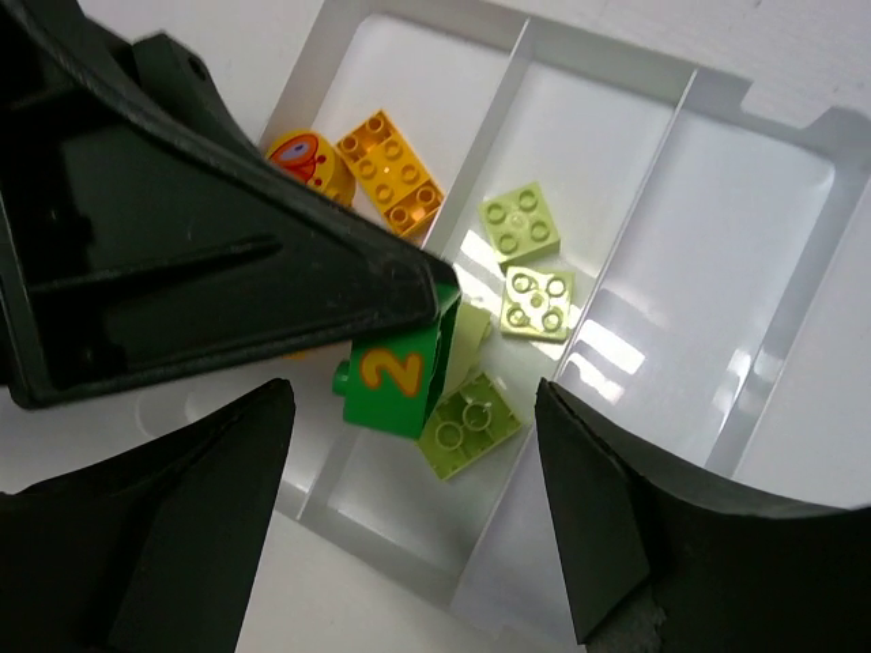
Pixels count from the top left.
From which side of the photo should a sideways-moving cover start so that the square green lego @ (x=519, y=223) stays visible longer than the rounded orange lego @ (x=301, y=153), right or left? left
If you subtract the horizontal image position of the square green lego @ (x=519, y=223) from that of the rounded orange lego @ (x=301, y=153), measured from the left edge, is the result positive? no
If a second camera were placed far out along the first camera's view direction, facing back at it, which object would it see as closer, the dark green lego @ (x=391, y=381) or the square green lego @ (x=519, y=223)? the square green lego
